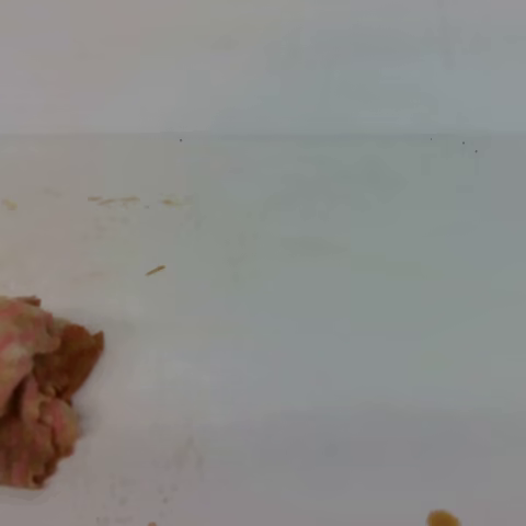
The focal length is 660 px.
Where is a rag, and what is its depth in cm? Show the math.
Pixel: (38, 400)
Opposite edges: (52, 316), (52, 475)
Apparent size = 475 - 316 = 159 px
True size: about 7.7 cm
Distance = focal length * true size / apparent size = 660 * 7.7 / 159 = 32.0 cm
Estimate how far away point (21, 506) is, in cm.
28.8
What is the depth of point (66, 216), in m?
0.483
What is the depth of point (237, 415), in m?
0.336
